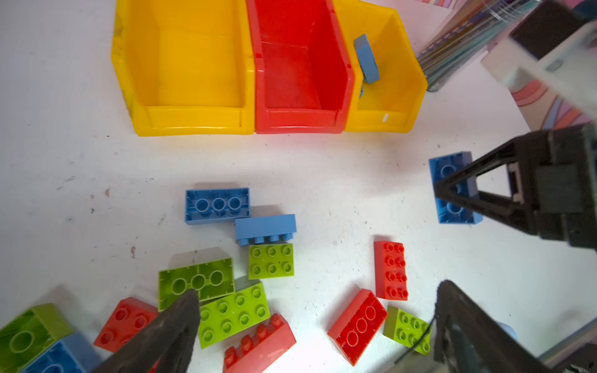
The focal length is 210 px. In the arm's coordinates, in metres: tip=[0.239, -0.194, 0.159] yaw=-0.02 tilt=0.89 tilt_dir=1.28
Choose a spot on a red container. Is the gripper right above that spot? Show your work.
Red container: at (305, 76)
Going straight down, the gripper lands at: (258, 286)
Error right in the picture ≈ 0.057 m
Error up in the picture ≈ 0.284 m
Picture right, in the arm's axes = (cos(yaw), sin(yaw)) = (cos(-0.02), sin(-0.02)) = (1.000, -0.020)
Picture up, in the arm's axes = (-sin(yaw), cos(yaw)) = (0.020, 1.000)
Move = error right × picture right + error up × picture up = 0.057 × (1.000, -0.020) + 0.284 × (0.020, 1.000) = (0.063, 0.283) m
New position = tip + move = (0.239, -0.194) + (0.063, 0.283) = (0.302, 0.089) m
Distance to move = √(0.063² + 0.283²) = 0.290 m
Lined up (within 0.02 m)? 0.290 ≥ 0.02, so no
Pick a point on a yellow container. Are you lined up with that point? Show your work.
Yellow container: at (181, 43)
Going straight down, the gripper lands at: (258, 286)
Error right in the picture ≈ -0.124 m
Error up in the picture ≈ 0.289 m
Picture right, in the arm's axes = (cos(yaw), sin(yaw)) = (cos(-0.02), sin(-0.02)) = (1.000, -0.020)
Picture up, in the arm's axes = (-sin(yaw), cos(yaw)) = (0.020, 1.000)
Move = error right × picture right + error up × picture up = -0.124 × (1.000, -0.020) + 0.289 × (0.020, 1.000) = (-0.118, 0.291) m
New position = tip + move = (0.239, -0.194) + (-0.118, 0.291) = (0.121, 0.097) m
Distance to move = √((-0.118)² + 0.291²) = 0.314 m
Lined up (within 0.02 m)? 0.314 ≥ 0.02, so no
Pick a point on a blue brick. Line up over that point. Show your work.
Blue brick: at (212, 205)
Going straight down, the gripper lands at: (258, 286)
Error right in the picture ≈ -0.053 m
Error up in the picture ≈ 0.074 m
Picture right, in the arm's axes = (cos(yaw), sin(yaw)) = (cos(-0.02), sin(-0.02)) = (1.000, -0.020)
Picture up, in the arm's axes = (-sin(yaw), cos(yaw)) = (0.020, 1.000)
Move = error right × picture right + error up × picture up = -0.053 × (1.000, -0.020) + 0.074 × (0.020, 1.000) = (-0.052, 0.075) m
New position = tip + move = (0.239, -0.194) + (-0.052, 0.075) = (0.187, -0.119) m
Distance to move = √((-0.052)² + 0.075²) = 0.091 m
Lined up already (within 0.02 m)? 0.091 ≥ 0.02, so no
